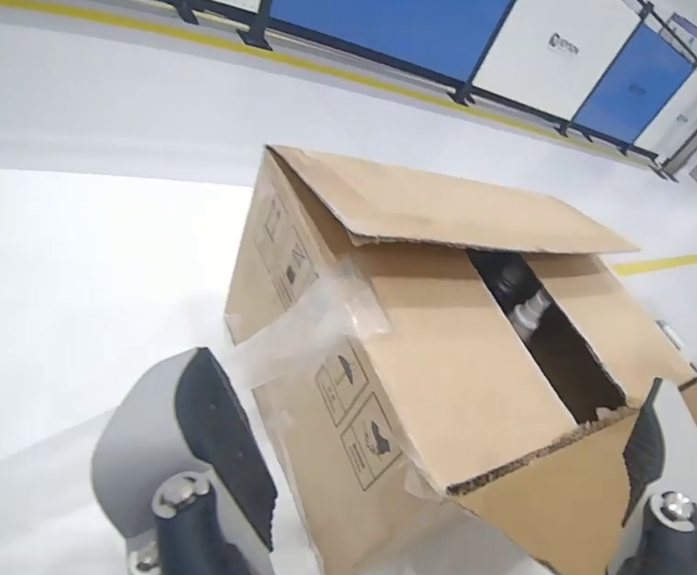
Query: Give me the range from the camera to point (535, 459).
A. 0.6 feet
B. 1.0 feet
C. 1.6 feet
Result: A. 0.6 feet
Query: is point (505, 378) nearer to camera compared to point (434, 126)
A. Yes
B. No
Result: A. Yes
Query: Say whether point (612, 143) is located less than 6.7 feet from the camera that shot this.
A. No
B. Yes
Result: A. No
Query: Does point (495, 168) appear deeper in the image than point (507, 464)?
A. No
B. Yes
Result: B. Yes
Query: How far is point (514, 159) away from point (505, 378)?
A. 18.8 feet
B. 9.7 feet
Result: B. 9.7 feet
